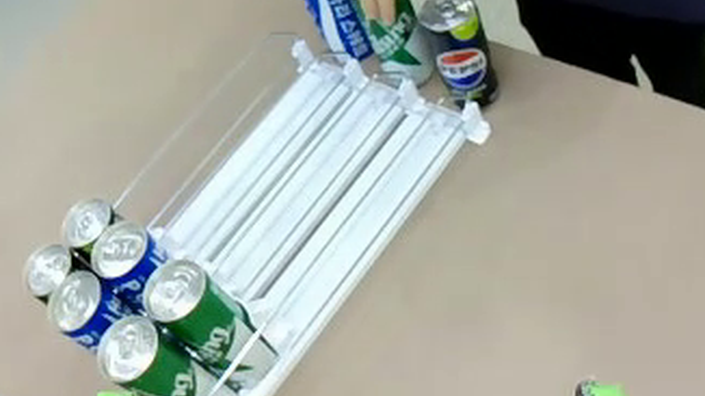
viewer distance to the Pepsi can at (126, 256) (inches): 23
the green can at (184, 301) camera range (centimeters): 55
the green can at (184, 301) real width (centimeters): 5
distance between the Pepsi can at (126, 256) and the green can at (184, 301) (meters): 0.08
